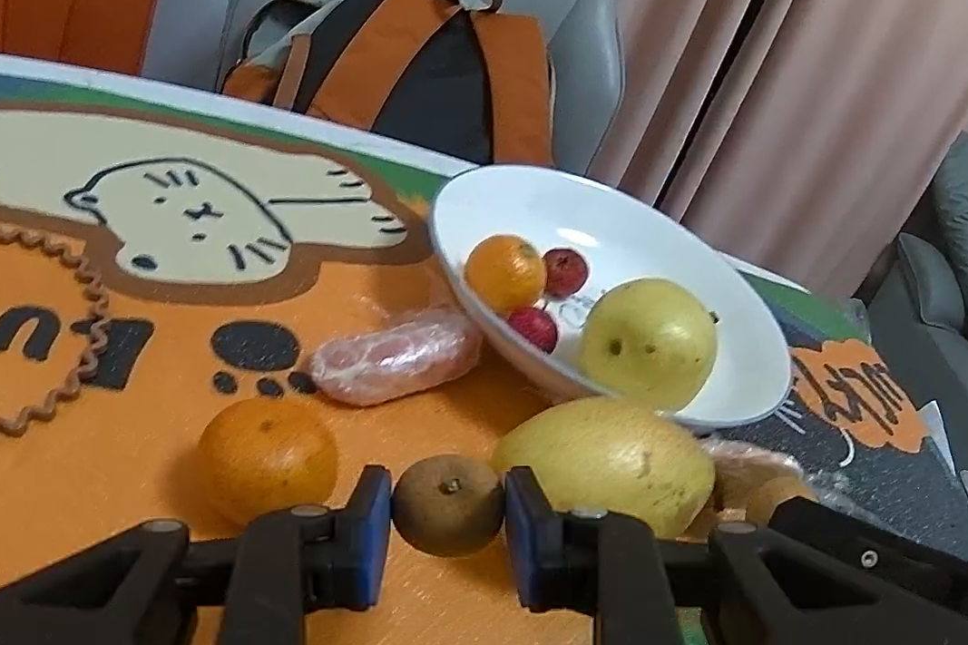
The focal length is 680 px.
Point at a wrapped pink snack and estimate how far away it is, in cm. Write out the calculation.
Position in the image: (396, 356)
Edge pixels: (314, 385), (479, 333)
Size in the image = sqrt((479 - 314)^2 + (385 - 333)^2) = 173 px
True size: about 7.2 cm
Depth = focal length * true size / size in the image = 680 * 7.2 / 173 = 28.3 cm
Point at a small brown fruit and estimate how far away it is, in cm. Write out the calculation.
Position in the image: (449, 502)
Edge pixels: (445, 558), (450, 454)
Size in the image = sqrt((450 - 445)^2 + (558 - 454)^2) = 104 px
True size: about 2.2 cm
Depth = focal length * true size / size in the image = 680 * 2.2 / 104 = 14.4 cm
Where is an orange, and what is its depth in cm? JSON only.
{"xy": [268, 457], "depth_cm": 19.0}
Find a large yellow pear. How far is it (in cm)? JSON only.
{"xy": [608, 462], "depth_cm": 20.2}
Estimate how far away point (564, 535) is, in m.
0.107
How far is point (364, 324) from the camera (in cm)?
30.4
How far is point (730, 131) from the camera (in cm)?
153.1
